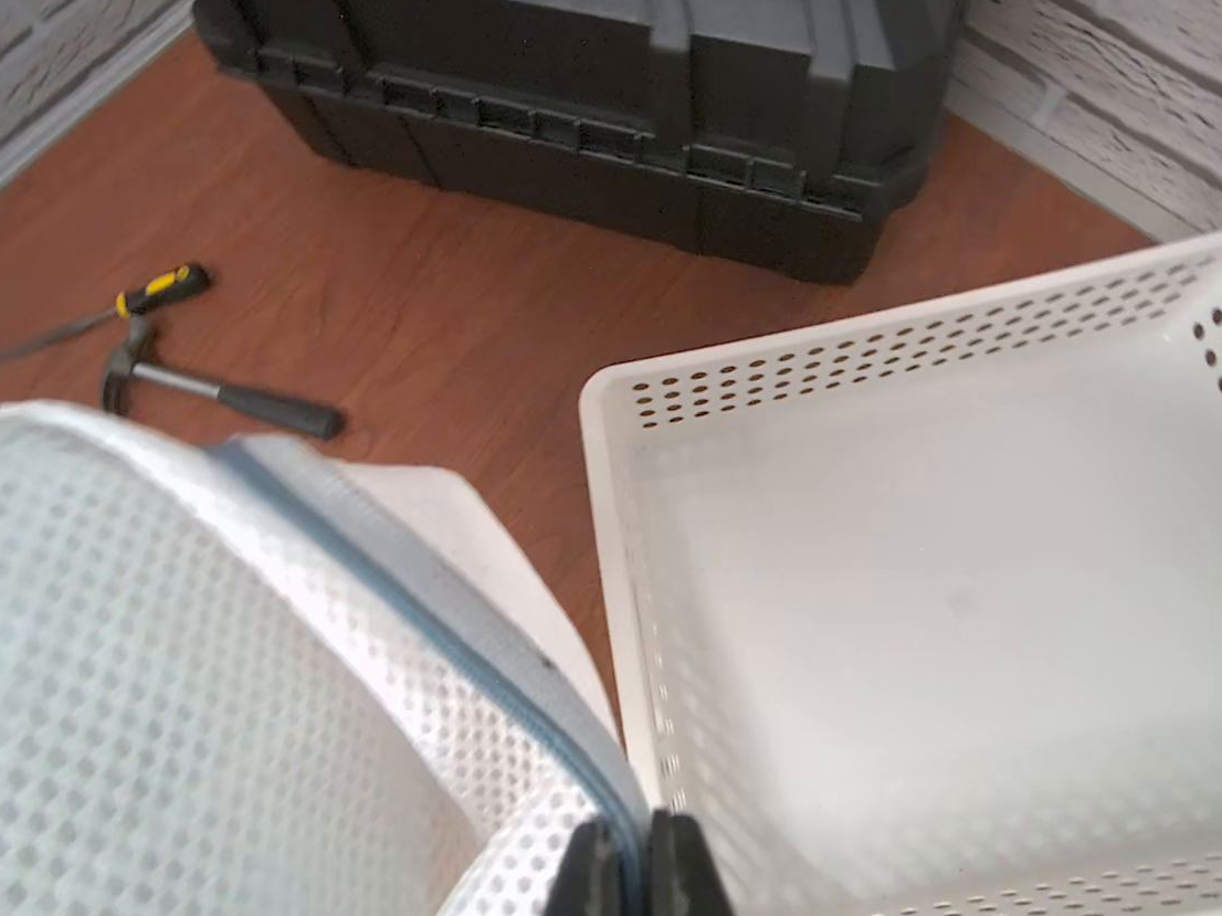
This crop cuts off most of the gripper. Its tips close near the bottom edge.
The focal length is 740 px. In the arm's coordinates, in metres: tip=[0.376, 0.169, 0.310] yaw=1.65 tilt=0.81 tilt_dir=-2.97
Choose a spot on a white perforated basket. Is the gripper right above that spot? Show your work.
White perforated basket: pixel (1034, 694)
Going straight down, the gripper lands at: (644, 865)
Gap right in the image ≈ 0.166 m
Gap up in the image ≈ 0.031 m
Image right, in the arm's axes = (cos(yaw), sin(yaw)) = (cos(1.65), sin(1.65)) = (-0.079, 0.997)
Image up, in the arm's axes = (-sin(yaw), cos(yaw)) = (-0.997, -0.079)
Move = gap right × image right + gap up × image up = 0.166 × (-0.079, 0.997) + 0.031 × (-0.997, -0.079) = (-0.044, 0.163) m
New position = tip + move = (0.376, 0.169) + (-0.044, 0.163) = (0.332, 0.332) m
Distance to move = √((-0.044)² + 0.163²) = 0.169 m
Lined up (within 0.02 m)? 0.169 ≥ 0.02, so no
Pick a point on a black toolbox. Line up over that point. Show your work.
Black toolbox: pixel (614, 8)
Going straight down, the gripper lands at: (644, 865)
Gap right in the image ≈ -0.027 m
Gap up in the image ≈ 0.292 m
Image right, in the arm's axes = (cos(yaw), sin(yaw)) = (cos(1.65), sin(1.65)) = (-0.079, 0.997)
Image up, in the arm's axes = (-sin(yaw), cos(yaw)) = (-0.997, -0.079)
Move = gap right × image right + gap up × image up = -0.027 × (-0.079, 0.997) + 0.292 × (-0.997, -0.079) = (-0.289, -0.050) m
New position = tip + move = (0.376, 0.169) + (-0.289, -0.050) = (0.087, 0.119) m
Distance to move = √((-0.289)² + (-0.050)²) = 0.293 m
Lined up before moving (within 0.02 m)? 0.293 ≥ 0.02, so no
